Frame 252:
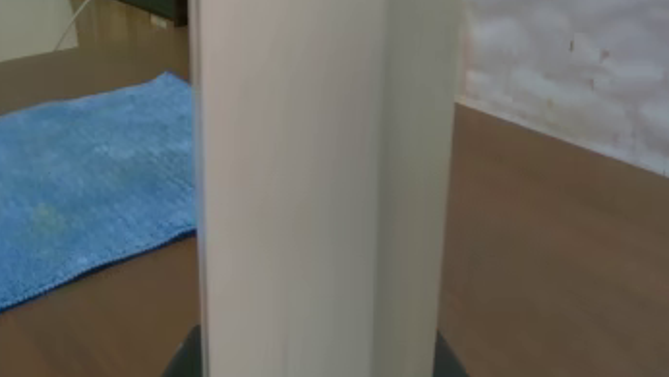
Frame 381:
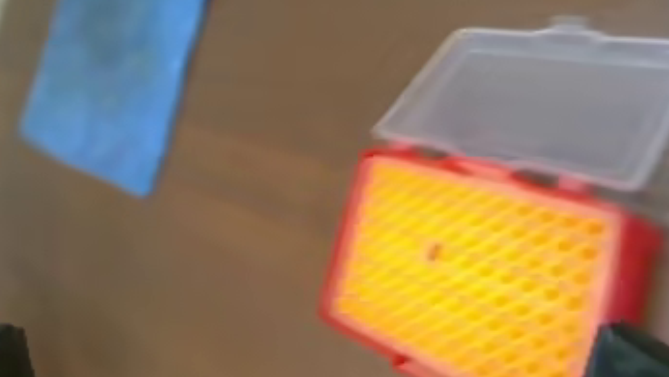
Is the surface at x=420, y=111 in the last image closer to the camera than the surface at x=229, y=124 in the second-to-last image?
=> No
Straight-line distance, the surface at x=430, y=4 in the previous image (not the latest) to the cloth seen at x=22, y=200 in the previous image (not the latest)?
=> 17.7 inches
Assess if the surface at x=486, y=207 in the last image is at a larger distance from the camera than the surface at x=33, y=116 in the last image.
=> No
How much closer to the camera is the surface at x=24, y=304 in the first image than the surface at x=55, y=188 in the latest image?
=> 11.3 inches
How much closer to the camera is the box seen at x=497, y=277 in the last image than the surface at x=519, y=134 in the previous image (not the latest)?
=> 11.6 inches
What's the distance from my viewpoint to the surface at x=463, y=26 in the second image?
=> 13.7 inches
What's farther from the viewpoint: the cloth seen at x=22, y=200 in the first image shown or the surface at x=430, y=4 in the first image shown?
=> The cloth seen at x=22, y=200 in the first image shown
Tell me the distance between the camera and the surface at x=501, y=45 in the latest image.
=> 13.0 inches
